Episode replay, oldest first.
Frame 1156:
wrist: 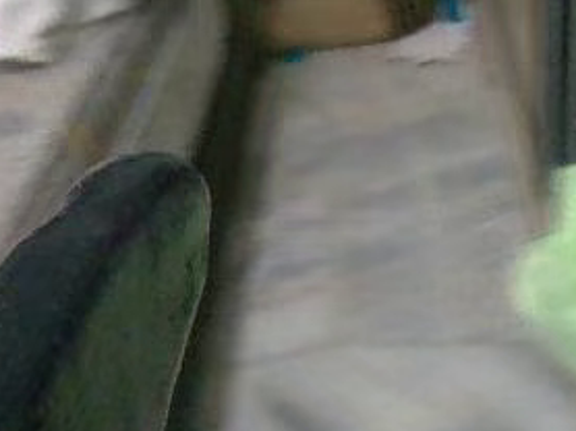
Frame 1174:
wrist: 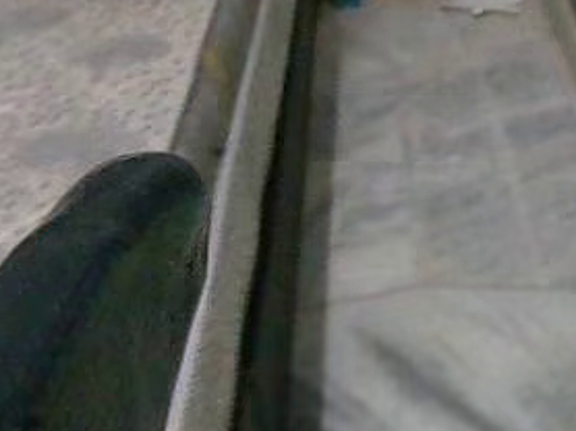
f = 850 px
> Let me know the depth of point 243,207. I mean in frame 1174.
33.5 in
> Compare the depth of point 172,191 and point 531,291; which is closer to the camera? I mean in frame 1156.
point 172,191
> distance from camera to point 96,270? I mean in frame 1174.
3.0 in
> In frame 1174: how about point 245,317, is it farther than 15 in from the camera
yes
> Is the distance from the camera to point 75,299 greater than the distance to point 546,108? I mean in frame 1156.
no
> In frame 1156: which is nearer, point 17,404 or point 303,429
point 17,404
